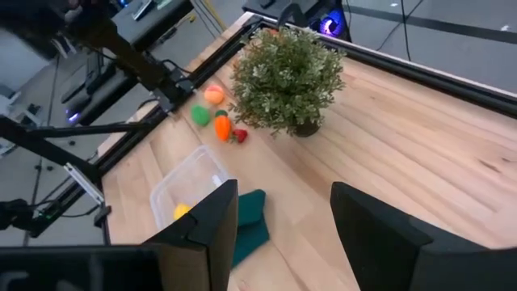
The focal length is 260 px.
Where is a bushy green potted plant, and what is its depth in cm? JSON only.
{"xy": [284, 78], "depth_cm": 39.0}
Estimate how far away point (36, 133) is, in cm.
68.8
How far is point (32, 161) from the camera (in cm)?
332.0
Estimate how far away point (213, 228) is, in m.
0.067
